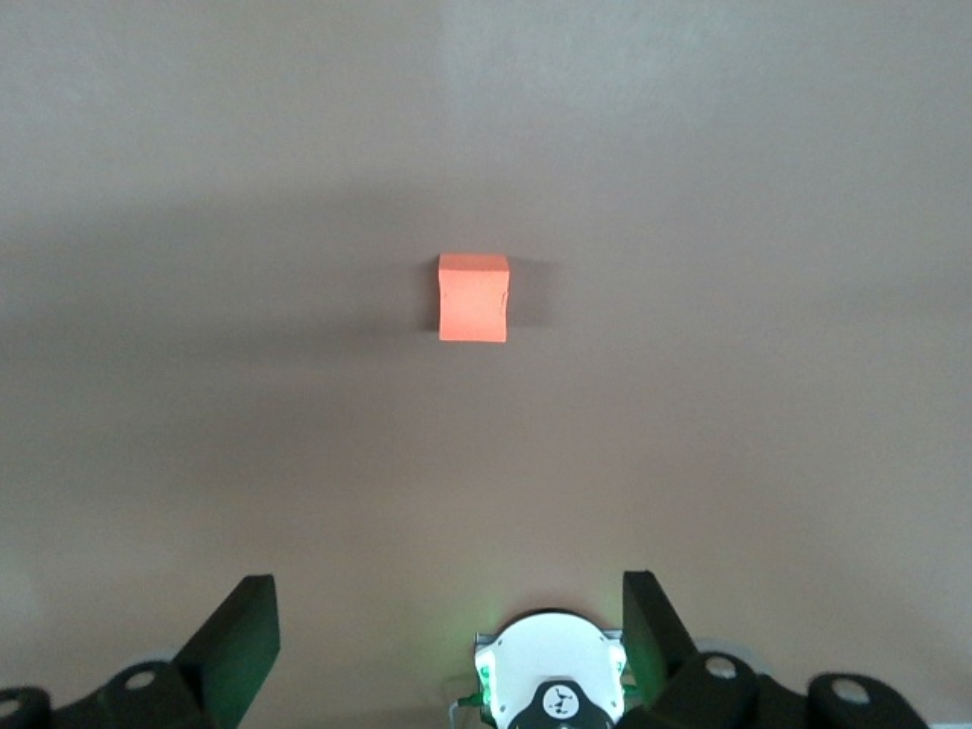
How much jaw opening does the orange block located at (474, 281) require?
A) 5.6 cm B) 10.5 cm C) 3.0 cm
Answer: A)
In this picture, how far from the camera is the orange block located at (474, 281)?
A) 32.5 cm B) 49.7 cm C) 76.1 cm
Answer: B)
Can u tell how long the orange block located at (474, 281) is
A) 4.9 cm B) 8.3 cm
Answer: B)
